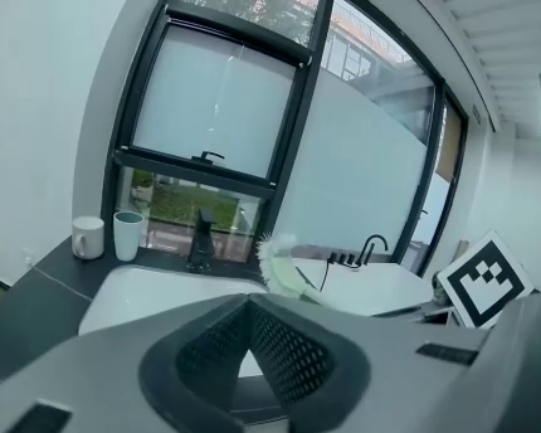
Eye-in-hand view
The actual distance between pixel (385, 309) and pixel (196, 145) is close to eight feet.
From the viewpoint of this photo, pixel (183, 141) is four feet away.
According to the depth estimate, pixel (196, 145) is four feet from the camera.
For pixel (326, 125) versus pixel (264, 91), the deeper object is pixel (326, 125).
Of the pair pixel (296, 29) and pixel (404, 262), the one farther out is pixel (404, 262).
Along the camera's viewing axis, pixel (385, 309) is six feet out.
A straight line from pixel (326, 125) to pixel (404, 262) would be nine feet long.
